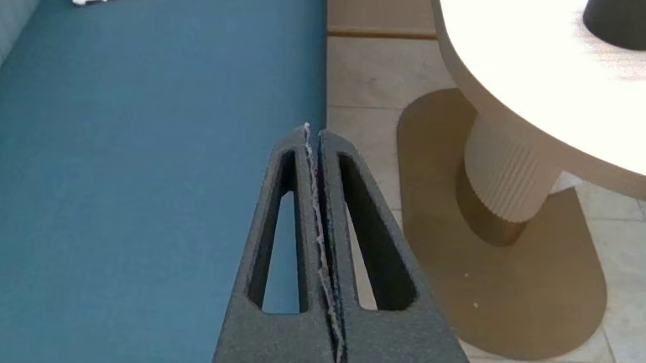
Of point 522,205 and point 75,139, the more remote from the camera is point 522,205.
Between point 21,183 and the blue bench seat near 123,139, the distance is 6 in.
Along the camera's viewing axis, point 21,183 is 27 in out.
Comparing point 584,224 and the blue bench seat near 123,139, the smaller distance from the camera belongs to the blue bench seat near 123,139.
The estimated depth of point 90,132 from the camera is 29 in.
Measured in 3D, the distance from point 75,139 to point 645,147 is 26 in.
